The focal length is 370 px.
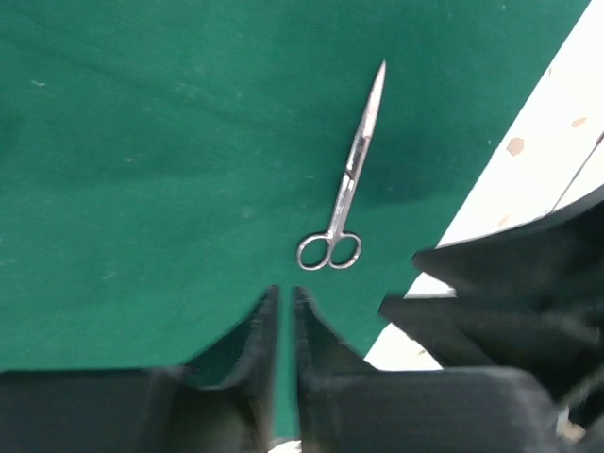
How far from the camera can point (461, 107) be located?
0.771 ft

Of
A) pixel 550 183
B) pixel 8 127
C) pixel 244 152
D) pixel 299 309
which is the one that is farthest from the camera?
pixel 550 183

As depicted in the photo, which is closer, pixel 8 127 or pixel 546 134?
pixel 8 127

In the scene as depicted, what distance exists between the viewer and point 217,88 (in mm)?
176

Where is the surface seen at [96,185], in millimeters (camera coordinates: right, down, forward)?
(-104, -22, 179)

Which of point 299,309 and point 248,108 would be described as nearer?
point 299,309

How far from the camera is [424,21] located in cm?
19.5

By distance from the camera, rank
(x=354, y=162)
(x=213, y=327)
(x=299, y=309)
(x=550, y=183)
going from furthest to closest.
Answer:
(x=550, y=183) → (x=213, y=327) → (x=354, y=162) → (x=299, y=309)

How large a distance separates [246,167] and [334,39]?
0.080 m

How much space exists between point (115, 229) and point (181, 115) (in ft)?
0.233

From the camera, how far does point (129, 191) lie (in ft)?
0.611

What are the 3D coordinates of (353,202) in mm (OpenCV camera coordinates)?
(30, -18, 243)

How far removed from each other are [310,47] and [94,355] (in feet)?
0.737

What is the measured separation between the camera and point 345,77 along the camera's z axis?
19.7cm

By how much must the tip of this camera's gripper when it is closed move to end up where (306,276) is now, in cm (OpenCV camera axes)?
(0.7, 0.9, 11.5)

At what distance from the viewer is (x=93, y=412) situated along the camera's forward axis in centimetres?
3.1

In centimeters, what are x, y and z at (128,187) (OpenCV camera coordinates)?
(-9.1, -2.1, 18.5)

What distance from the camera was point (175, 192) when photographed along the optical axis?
0.195 metres

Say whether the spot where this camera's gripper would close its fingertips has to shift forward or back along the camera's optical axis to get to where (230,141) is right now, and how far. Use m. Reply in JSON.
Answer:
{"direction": "forward", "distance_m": 0.044}

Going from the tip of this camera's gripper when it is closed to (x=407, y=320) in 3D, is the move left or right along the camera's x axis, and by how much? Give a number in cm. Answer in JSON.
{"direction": "right", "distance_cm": 5.7}

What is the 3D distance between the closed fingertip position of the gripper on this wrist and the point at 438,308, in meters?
0.069

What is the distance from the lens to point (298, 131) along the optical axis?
0.665ft

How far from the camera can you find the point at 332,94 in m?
0.199

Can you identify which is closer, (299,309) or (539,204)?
(299,309)

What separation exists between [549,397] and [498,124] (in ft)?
0.603

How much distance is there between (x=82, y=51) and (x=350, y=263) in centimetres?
19.9

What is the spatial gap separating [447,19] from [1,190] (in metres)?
0.239
